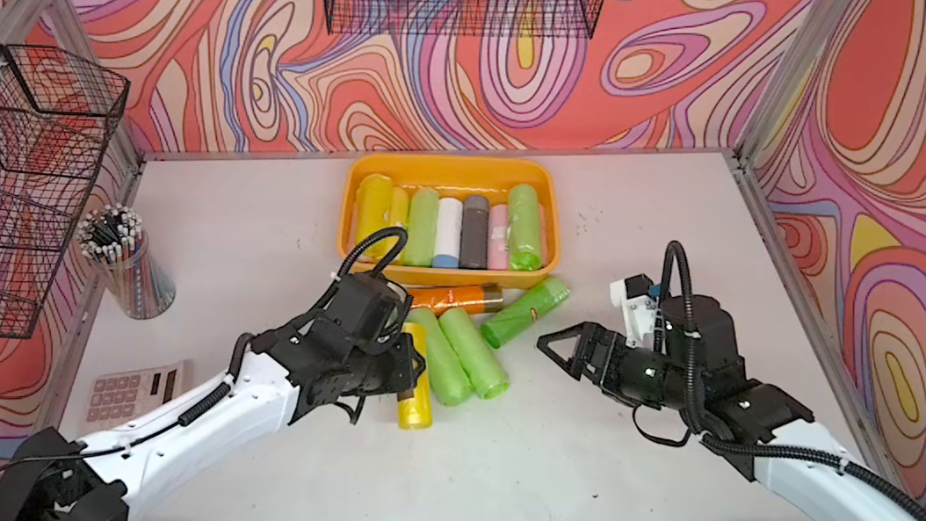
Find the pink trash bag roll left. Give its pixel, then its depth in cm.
(497, 214), 107.9 cm
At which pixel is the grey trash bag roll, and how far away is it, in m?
(475, 213), 1.087 m
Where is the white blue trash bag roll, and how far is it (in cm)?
(448, 250), 104.3 cm
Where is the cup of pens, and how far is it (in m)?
(116, 245), 0.872 m
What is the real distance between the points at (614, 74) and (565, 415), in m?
0.60
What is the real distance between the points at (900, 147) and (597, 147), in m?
0.48
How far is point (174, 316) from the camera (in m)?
1.01
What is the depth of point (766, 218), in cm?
118.6
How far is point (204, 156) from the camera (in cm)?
125.3
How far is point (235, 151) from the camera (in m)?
1.26
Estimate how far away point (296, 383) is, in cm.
57.2
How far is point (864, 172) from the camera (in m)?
0.95
